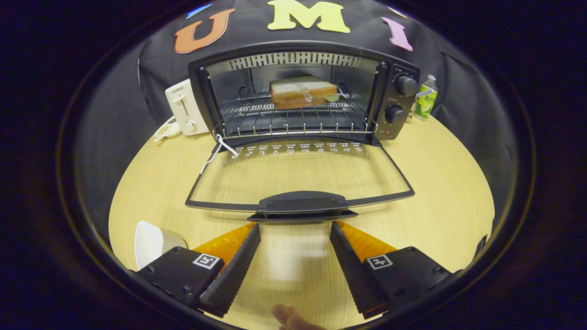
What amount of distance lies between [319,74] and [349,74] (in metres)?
0.103

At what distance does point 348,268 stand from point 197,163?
0.892 ft

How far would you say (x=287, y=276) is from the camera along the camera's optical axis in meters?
0.115

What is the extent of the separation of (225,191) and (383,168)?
234mm

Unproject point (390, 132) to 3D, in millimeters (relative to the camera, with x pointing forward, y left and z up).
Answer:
(214, -159, 76)

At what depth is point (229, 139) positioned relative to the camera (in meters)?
0.223

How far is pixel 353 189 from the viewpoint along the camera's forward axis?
7.31 inches

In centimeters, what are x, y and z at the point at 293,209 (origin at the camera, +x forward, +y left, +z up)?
(12.2, 0.4, -3.7)

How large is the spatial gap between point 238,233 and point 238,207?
0.028 m

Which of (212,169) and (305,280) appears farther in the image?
(212,169)

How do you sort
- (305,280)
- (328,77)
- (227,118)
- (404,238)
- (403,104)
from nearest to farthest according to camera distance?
(305,280), (404,238), (403,104), (227,118), (328,77)

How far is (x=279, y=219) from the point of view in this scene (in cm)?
13.2

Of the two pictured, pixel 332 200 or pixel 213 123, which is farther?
pixel 213 123

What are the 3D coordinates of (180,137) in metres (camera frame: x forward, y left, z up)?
(0.286, 0.297, 0.096)

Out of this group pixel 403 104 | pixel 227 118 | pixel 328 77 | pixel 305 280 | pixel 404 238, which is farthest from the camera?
pixel 328 77

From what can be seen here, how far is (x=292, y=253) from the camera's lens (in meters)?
0.134

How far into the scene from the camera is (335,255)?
0.130 meters

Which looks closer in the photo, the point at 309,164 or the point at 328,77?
the point at 309,164

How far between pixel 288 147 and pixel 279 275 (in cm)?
20.7

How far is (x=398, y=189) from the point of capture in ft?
0.593

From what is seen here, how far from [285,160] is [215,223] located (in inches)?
5.51

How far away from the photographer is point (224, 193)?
184 mm

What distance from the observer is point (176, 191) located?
183mm
